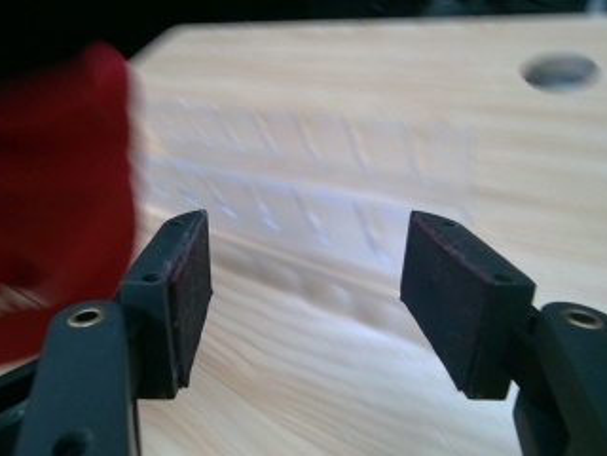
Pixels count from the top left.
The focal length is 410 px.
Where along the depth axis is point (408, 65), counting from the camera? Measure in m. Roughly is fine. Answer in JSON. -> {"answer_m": 0.41}
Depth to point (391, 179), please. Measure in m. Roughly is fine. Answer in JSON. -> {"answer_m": 0.29}
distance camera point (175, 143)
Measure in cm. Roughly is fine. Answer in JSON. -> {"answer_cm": 39}
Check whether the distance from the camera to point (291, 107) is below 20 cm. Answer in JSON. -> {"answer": false}
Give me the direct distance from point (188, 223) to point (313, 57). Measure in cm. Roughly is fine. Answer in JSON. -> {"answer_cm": 42}
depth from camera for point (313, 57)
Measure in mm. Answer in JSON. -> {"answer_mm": 464}
